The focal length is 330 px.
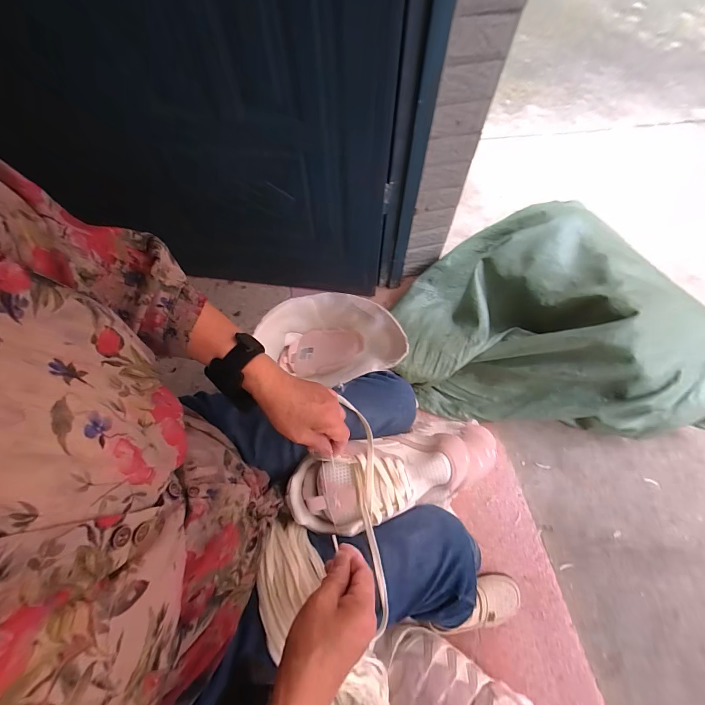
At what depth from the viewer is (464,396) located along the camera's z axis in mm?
912

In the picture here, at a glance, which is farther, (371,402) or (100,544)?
(371,402)

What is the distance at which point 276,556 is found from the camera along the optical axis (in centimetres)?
37.9

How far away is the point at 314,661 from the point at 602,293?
85.2 cm

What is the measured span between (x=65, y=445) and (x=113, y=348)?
0.252 feet

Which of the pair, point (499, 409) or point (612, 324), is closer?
point (612, 324)

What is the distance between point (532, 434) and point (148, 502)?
0.96 metres

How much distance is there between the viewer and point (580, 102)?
1.87 metres

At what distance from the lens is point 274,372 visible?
1.131 feet

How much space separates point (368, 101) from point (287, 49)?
14.5 cm

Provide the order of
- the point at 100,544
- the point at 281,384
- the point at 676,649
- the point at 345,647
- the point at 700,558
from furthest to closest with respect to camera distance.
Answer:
the point at 700,558 → the point at 676,649 → the point at 281,384 → the point at 345,647 → the point at 100,544

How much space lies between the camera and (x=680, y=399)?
2.480 feet

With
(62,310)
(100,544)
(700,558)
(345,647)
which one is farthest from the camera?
(700,558)

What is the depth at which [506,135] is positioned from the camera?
1.77 metres

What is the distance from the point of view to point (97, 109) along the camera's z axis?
63.2 cm

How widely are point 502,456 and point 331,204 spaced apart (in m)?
0.76

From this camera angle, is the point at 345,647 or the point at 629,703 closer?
the point at 345,647

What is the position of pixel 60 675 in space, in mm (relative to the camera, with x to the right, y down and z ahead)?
(-131, 145, 149)

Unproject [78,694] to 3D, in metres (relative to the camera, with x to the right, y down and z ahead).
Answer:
(-0.126, 0.158, 0.153)

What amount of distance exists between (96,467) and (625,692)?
1.09 metres

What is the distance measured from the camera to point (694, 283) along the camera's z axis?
1253 mm

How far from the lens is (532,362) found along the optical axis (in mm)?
805

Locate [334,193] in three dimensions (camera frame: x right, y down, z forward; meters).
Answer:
(-0.041, -0.357, 0.747)
